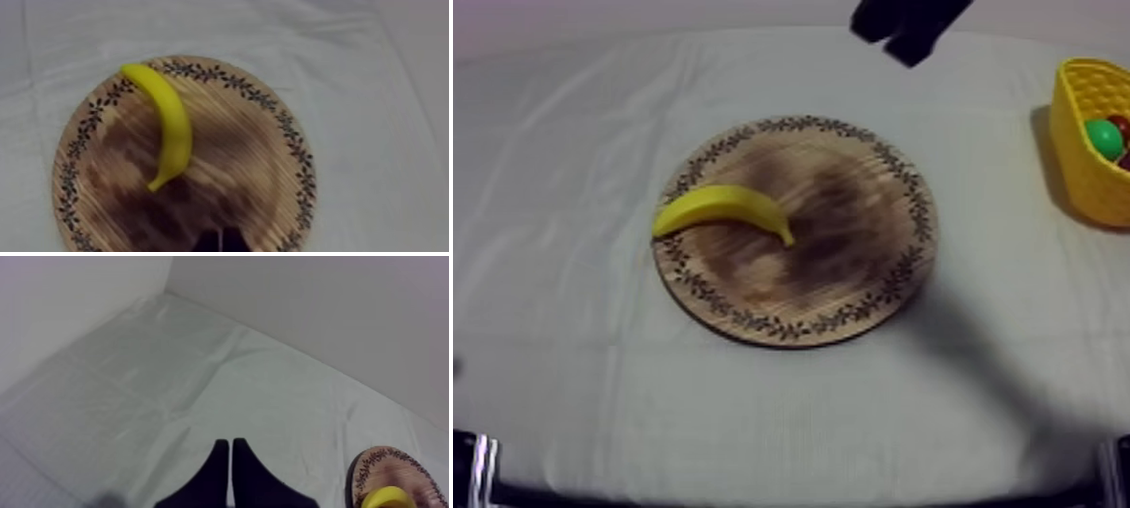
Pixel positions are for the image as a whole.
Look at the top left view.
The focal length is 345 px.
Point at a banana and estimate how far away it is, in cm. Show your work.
Location: (169, 126)
Edge pixels: (148, 67), (173, 177)
Apparent size = sqrt((173 - 148)^2 + (177 - 67)^2) = 113 px
Actual size: about 12.3 cm
Distance from the camera = focal length * actual size / apparent size = 345 * 12.3 / 113 = 37.6 cm
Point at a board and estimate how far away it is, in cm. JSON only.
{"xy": [264, 161], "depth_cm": 40.6}
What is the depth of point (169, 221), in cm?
37.2
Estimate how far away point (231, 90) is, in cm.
40.9
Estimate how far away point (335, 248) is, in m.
0.408
